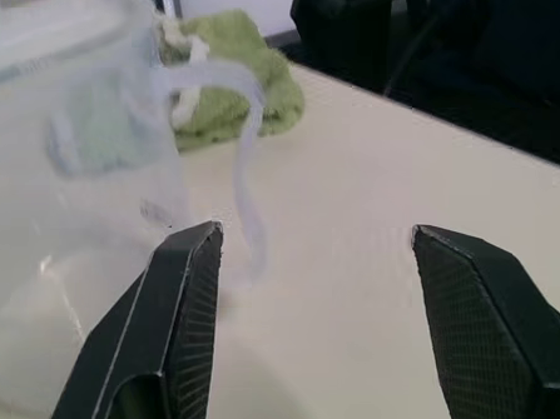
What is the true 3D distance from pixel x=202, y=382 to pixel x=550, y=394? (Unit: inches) About 1.8 in, straight-line.
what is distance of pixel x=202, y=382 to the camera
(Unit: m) That's 0.073 m.
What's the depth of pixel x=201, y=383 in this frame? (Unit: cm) 7.2 cm from the camera.
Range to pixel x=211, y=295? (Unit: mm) Roughly 83 mm from the viewpoint.
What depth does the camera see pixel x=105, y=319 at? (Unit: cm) Estimated at 6.6 cm.
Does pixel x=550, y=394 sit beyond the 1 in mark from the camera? Yes.
